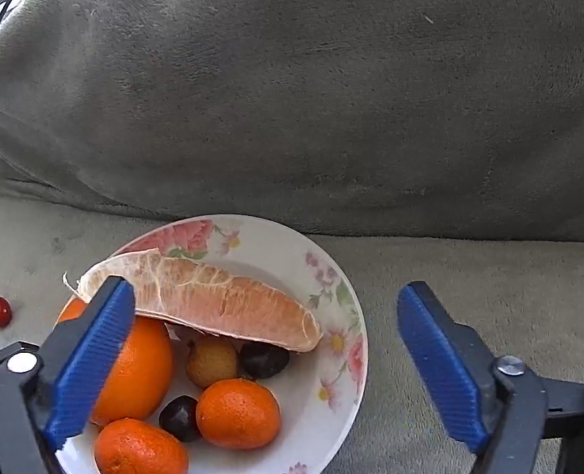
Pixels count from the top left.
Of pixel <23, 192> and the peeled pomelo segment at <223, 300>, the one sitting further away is pixel <23, 192>.
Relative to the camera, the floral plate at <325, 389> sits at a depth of 0.166 m.
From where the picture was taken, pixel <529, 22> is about 0.113 m away.
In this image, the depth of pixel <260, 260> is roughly 0.220 m.
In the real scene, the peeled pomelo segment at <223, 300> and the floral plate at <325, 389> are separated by 0.063 m, point to point.
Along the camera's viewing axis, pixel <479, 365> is 0.078 m out.
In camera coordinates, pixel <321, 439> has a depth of 0.146 m.
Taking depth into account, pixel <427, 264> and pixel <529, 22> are 0.143 m apart.
